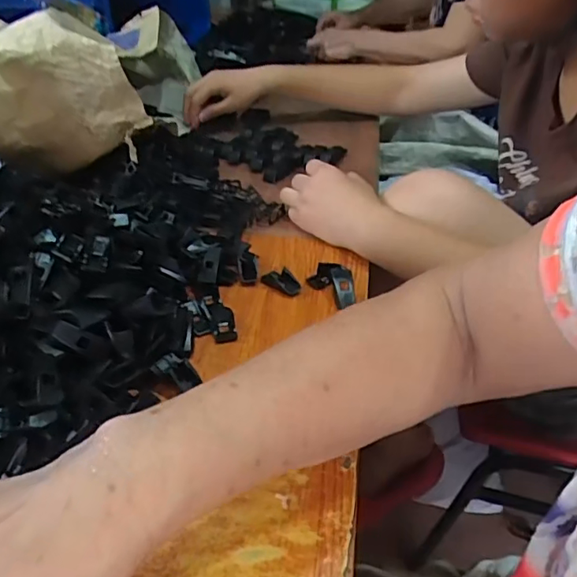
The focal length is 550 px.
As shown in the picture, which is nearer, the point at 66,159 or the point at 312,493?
the point at 312,493

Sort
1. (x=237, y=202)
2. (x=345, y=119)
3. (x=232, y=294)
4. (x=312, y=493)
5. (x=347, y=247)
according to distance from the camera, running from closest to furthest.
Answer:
1. (x=312, y=493)
2. (x=232, y=294)
3. (x=347, y=247)
4. (x=237, y=202)
5. (x=345, y=119)

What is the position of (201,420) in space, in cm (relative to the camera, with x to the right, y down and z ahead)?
(-3.9, 5.9, 24.6)

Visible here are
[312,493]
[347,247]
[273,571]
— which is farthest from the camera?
[347,247]

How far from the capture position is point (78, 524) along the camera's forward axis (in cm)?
20.9

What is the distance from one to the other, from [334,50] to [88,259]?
1120 millimetres

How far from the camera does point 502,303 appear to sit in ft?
0.910

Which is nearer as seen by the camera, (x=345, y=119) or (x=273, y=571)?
(x=273, y=571)

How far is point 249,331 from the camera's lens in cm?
46.1

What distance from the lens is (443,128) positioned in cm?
126.6

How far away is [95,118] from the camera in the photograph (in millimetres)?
638

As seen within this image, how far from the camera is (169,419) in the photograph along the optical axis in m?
0.245

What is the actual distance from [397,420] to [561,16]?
0.569m

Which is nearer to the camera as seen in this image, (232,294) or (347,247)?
(232,294)

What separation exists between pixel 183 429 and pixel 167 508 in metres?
0.033

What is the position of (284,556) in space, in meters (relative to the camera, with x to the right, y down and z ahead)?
(-0.002, 0.147, 0.304)

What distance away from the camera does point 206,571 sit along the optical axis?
11.74 inches

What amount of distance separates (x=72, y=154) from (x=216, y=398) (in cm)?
53.0

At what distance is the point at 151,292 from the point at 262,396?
221 mm

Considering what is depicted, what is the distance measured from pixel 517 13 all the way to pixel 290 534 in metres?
0.606

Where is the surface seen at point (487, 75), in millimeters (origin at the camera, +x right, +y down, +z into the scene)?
(309, -331, 854)

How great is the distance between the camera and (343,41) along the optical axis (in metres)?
1.331

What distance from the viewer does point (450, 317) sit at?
0.303 metres
